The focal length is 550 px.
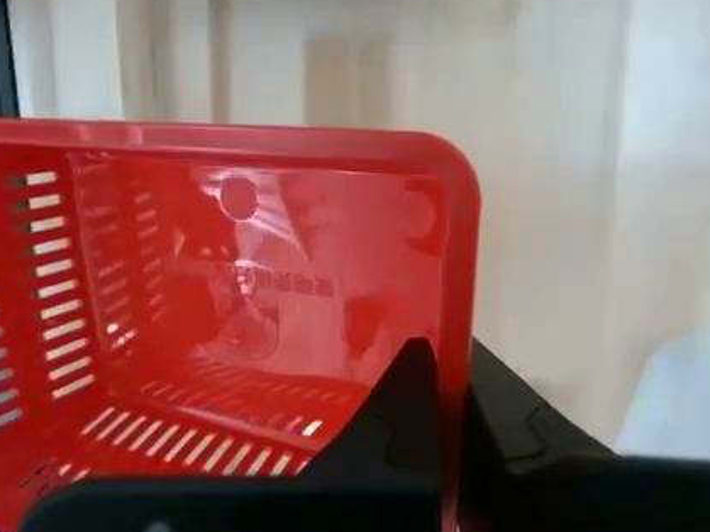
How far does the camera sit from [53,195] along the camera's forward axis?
0.570ft

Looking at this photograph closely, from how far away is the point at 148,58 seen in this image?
250 mm

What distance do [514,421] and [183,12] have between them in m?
0.236

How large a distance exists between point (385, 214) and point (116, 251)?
3.52 inches

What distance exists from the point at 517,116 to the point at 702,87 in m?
0.073

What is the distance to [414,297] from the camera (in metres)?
0.153

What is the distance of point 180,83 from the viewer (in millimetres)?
250

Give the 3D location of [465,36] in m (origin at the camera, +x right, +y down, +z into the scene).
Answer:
(0.045, -0.094, 0.226)

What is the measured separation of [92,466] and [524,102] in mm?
204

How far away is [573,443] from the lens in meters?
0.064

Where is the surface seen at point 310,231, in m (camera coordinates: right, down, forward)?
(-0.012, -0.010, 0.159)

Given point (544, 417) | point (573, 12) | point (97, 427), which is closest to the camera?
point (544, 417)

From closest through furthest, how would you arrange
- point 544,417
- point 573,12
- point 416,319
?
point 544,417, point 416,319, point 573,12

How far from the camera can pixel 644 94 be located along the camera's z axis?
0.218 metres

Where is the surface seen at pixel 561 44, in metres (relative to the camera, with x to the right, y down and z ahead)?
(0.084, -0.089, 0.220)

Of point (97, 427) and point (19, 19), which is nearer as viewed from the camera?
point (97, 427)

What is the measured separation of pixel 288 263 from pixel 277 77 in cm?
11.4

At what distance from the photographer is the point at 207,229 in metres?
0.169

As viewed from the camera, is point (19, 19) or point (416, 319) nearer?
point (416, 319)

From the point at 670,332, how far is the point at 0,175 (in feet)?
0.841

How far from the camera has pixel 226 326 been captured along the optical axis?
0.176m

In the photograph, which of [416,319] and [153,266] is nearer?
[416,319]

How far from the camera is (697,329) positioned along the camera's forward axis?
0.763 ft
